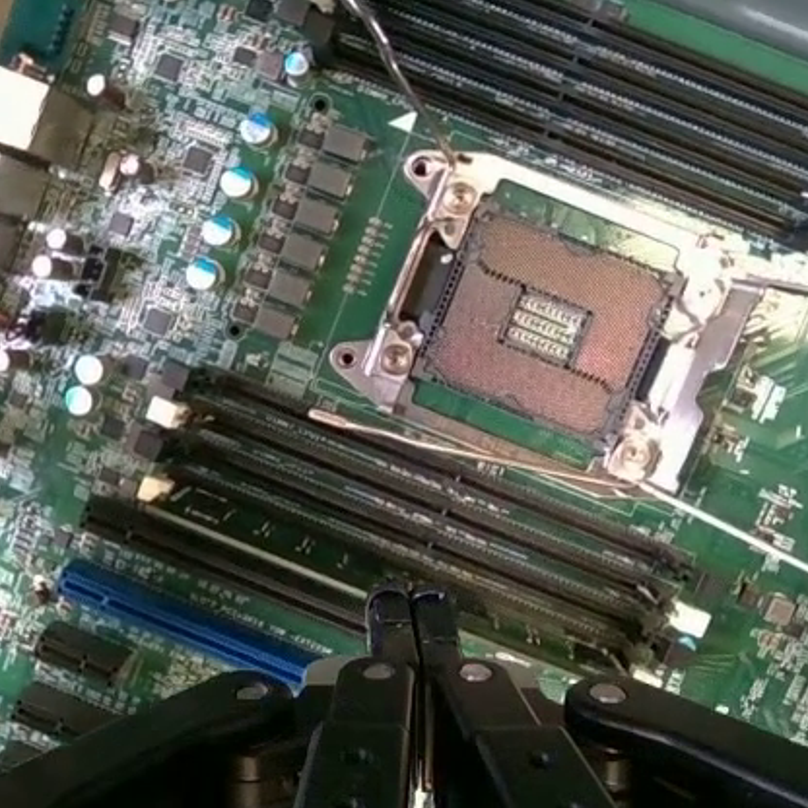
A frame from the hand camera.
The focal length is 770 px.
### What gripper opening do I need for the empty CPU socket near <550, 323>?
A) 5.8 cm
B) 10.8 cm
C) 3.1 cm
A

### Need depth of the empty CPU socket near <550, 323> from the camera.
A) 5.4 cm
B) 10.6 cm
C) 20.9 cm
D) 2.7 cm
C

